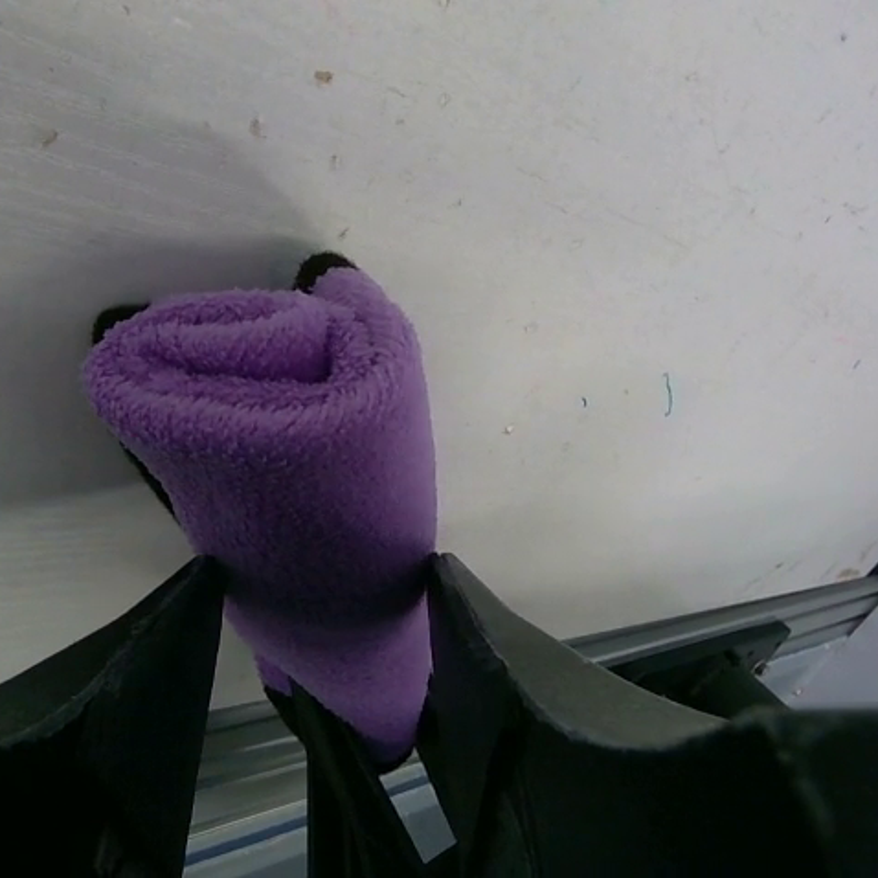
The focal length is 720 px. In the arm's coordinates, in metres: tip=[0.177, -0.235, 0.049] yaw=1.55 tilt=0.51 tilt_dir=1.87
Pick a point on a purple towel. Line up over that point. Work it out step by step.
Purple towel: pixel (291, 438)
Spot straight below the gripper: (327, 561)
Offset right in the image ≈ -0.010 m
Offset up in the image ≈ 0.043 m
Image right, in the arm's axes = (cos(yaw), sin(yaw)) = (cos(1.55), sin(1.55)) = (0.021, 1.000)
Image up, in the arm's axes = (-sin(yaw), cos(yaw)) = (-1.000, 0.021)
Move = offset right · image right + offset up · image up = -0.010 · (0.021, 1.000) + 0.043 · (-1.000, 0.021) = (-0.043, -0.009) m
New position = tip + move = (0.177, -0.235) + (-0.043, -0.009) = (0.134, -0.244) m
Distance to move = √((-0.043)² + (-0.009)²) = 0.044 m
Lined up to begin with (within 0.02 m)? 0.044 ≥ 0.02, so no
